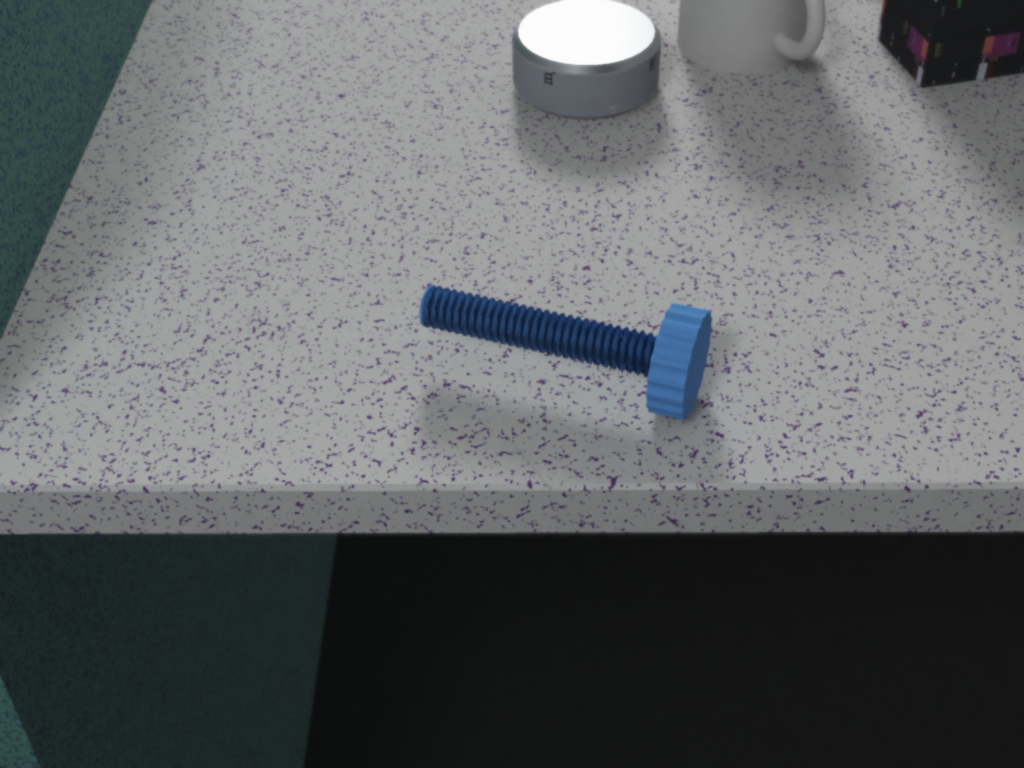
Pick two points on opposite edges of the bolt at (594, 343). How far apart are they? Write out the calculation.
Physical span: about 12.8 cm
Edges: (420, 307), (704, 366)
Span in pixels = sqrt((704 - 420)^2 + (366 - 307)^2) = 290 px
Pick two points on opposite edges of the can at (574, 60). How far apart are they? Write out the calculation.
Physical span: about 8.2 cm
Edges: (513, 60), (659, 60)
Span in pixels = 659 - 513 = 146 px
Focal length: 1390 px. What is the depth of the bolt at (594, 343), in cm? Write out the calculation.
Distance = focal length * physical span / span in pixels = 1390 * 12.8 / 290 = 61.4 cm
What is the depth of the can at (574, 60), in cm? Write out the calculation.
Distance = focal length * physical span / span in pixels = 1390 * 8.2 / 146 = 78.1 cm
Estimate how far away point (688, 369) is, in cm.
57.0
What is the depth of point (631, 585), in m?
1.626
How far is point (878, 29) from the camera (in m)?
0.843
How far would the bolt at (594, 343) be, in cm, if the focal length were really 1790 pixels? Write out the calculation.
Distance = focal length * physical span / span in pixels = 1790 * 12.8 / 290 = 79.0 cm
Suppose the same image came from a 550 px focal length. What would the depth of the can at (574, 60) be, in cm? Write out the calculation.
Distance = focal length * physical span / span in pixels = 550 * 8.2 / 146 = 30.9 cm
